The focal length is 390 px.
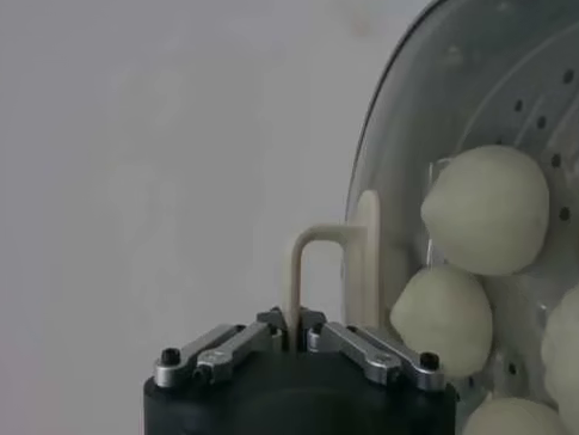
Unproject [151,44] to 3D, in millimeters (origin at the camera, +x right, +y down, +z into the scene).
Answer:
(-176, -219, 490)

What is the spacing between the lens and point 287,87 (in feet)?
1.658

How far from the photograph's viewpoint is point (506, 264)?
0.759 feet

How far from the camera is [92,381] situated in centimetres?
48.2

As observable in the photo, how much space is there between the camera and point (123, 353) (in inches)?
19.12

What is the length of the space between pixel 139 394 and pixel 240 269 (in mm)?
204

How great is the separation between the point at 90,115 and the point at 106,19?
0.405ft

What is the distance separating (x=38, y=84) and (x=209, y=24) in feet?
0.756

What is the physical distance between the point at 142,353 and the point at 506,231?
437mm

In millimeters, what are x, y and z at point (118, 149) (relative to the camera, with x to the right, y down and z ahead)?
(-217, -85, 488)

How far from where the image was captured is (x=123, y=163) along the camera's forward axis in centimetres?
48.8

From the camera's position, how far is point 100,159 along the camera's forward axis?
0.488 m

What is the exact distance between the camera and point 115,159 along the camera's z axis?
488 mm

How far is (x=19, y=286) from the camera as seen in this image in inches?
18.86

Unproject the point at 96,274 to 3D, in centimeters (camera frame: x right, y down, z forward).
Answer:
(-24.6, 7.2, 48.7)

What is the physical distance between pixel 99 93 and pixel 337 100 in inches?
11.96

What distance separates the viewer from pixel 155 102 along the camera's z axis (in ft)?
1.605

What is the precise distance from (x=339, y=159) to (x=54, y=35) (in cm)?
39.7
